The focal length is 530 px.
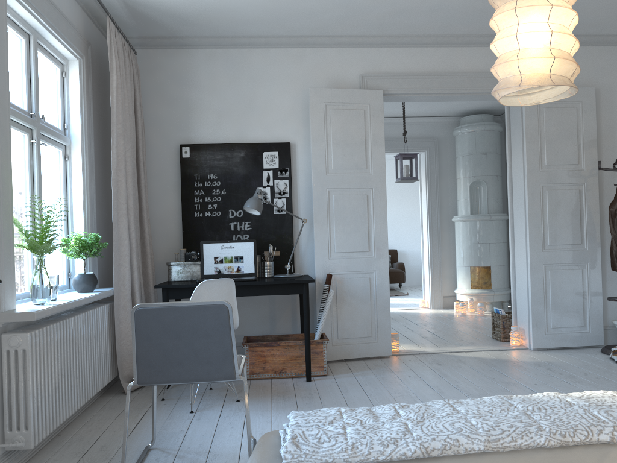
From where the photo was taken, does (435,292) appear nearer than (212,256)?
No

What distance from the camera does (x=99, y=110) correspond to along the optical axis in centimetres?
414

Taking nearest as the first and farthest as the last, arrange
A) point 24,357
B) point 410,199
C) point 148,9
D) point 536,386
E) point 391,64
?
1. point 24,357
2. point 536,386
3. point 148,9
4. point 391,64
5. point 410,199

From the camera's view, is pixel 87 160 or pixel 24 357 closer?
pixel 24 357

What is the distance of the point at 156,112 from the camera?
15.2 ft

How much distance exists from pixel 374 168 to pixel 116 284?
2.32 m

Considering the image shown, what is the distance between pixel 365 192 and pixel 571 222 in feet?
6.19

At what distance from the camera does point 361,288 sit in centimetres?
462

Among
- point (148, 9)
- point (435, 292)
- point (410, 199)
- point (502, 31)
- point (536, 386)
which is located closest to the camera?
point (502, 31)

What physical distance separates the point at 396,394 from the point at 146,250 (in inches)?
88.0

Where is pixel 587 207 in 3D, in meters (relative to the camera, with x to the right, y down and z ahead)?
(2.51, -0.31, 4.80)

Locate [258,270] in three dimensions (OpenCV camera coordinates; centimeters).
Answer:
(-41, 25, 445)

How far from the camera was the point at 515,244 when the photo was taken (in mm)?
5052

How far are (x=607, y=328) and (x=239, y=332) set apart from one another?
334cm

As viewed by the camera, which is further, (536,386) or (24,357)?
(536,386)

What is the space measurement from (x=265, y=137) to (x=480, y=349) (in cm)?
272

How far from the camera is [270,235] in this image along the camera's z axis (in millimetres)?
4625

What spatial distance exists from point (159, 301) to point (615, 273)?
4.12 m

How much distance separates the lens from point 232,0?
391 cm

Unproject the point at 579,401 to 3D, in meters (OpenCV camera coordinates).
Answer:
(0.67, 0.40, 1.32)

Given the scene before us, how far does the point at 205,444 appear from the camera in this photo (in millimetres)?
2780

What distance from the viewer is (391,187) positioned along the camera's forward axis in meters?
11.9

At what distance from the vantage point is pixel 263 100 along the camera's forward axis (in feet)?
15.4
